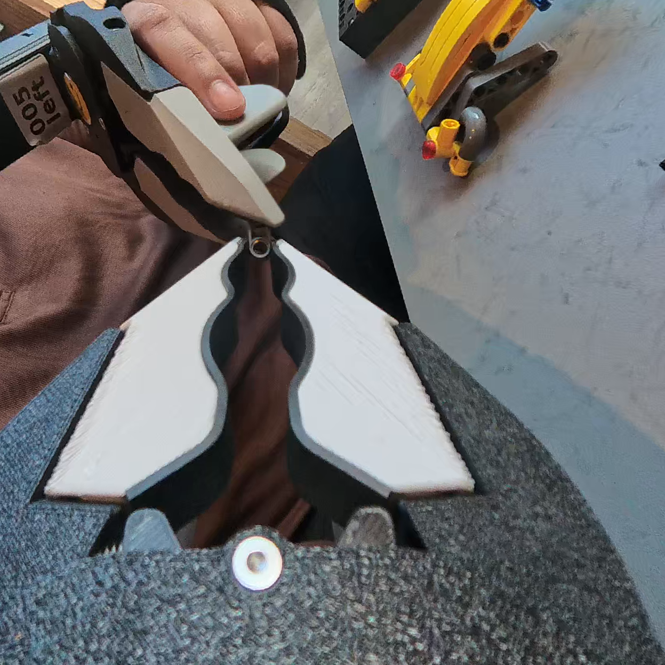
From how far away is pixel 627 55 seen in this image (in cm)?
15.4

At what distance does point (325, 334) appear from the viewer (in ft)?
0.313

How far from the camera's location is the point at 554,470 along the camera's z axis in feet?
0.257

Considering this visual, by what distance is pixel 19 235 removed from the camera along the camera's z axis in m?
0.289

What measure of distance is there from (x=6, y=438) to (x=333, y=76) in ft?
6.991

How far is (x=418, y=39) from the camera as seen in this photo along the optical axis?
0.807 ft

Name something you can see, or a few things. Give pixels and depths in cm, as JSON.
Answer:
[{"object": "yellow model", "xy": [486, 20], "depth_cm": 16.8}]

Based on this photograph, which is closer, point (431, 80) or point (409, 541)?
point (409, 541)

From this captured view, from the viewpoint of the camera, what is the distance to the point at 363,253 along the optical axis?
1.394ft

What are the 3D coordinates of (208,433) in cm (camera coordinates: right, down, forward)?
(-2.1, 1.6, 7.1)

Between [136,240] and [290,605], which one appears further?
[136,240]

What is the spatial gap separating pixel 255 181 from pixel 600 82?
0.408ft

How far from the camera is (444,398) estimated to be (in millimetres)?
86

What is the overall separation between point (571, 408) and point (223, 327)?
104mm

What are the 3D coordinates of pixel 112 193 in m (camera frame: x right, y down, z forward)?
(-0.202, -0.128, 0.355)

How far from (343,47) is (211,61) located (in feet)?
0.666

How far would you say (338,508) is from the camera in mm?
75
